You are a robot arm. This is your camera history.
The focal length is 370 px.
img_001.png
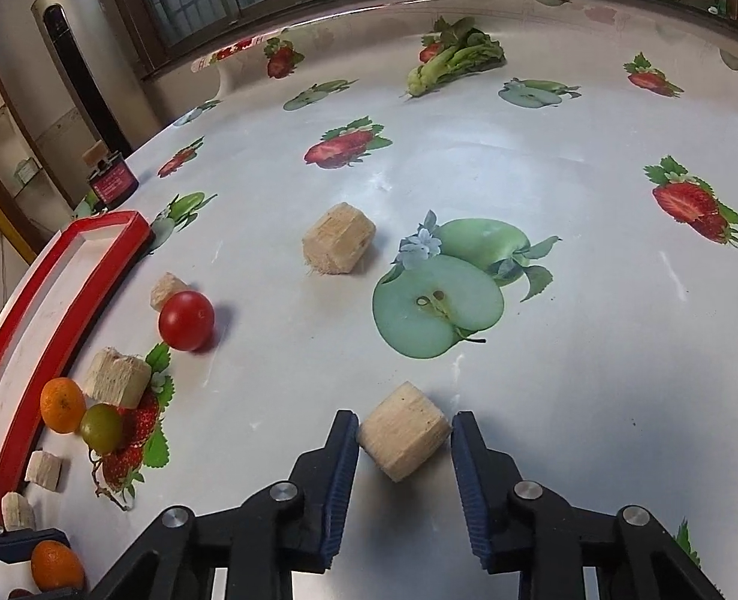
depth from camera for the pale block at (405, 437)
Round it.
11cm
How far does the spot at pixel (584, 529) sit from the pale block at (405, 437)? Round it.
6cm
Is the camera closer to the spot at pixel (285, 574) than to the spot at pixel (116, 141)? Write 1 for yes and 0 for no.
1
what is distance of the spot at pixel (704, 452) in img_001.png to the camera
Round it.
9cm
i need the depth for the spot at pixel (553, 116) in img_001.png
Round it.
26cm
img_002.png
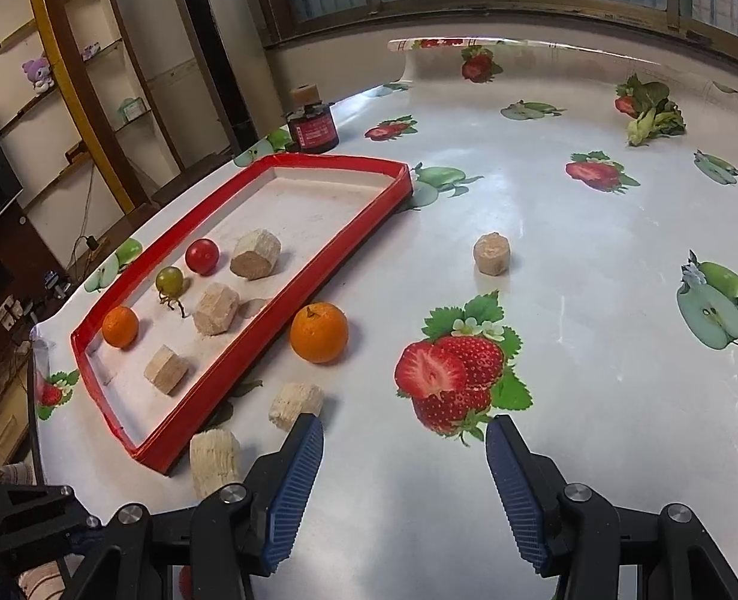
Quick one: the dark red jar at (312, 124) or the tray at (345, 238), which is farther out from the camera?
the dark red jar
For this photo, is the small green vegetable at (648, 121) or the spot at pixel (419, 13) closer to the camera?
the small green vegetable at (648, 121)
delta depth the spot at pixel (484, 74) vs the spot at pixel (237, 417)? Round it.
32cm
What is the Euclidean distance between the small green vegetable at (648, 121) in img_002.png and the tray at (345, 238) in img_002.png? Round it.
40cm
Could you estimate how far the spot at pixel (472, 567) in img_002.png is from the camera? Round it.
12cm
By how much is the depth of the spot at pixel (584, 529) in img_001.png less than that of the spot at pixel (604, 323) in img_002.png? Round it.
12cm
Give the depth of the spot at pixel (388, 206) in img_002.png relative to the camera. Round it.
29cm
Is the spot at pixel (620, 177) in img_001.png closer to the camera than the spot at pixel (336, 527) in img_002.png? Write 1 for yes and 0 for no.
0
